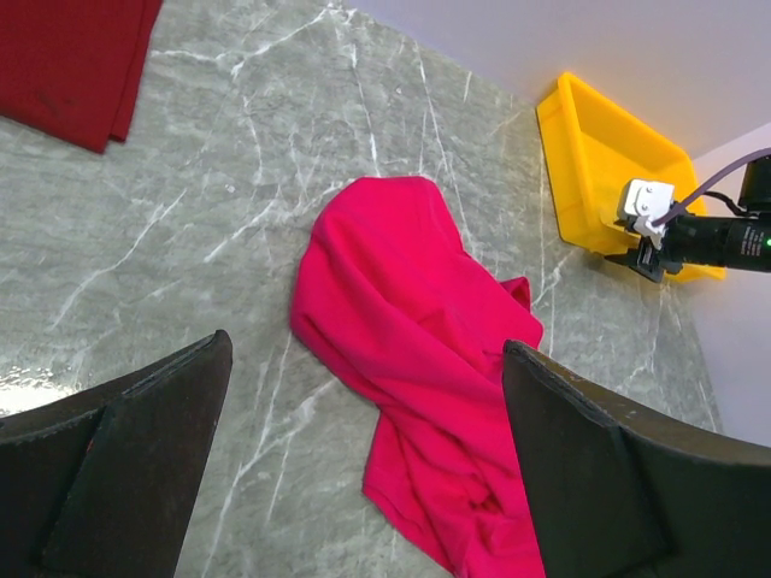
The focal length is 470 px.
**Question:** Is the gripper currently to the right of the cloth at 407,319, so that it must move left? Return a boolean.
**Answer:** false

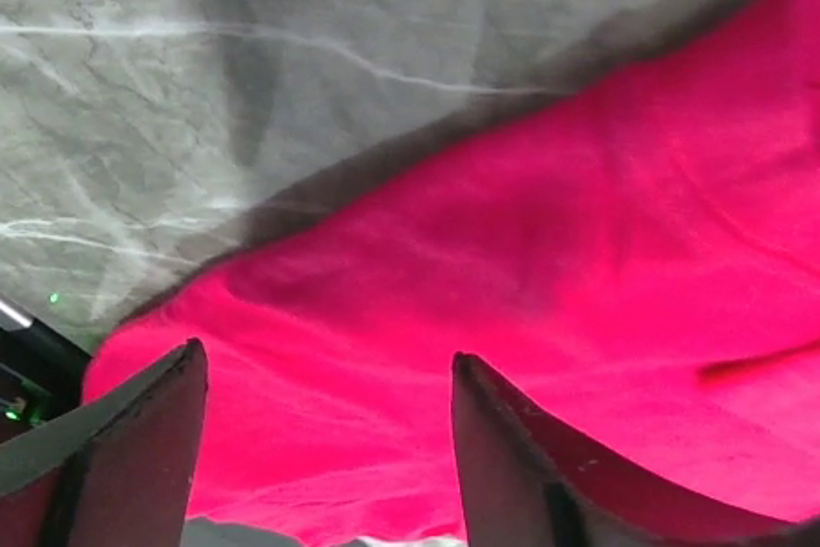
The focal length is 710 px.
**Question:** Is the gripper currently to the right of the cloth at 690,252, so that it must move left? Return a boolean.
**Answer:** false

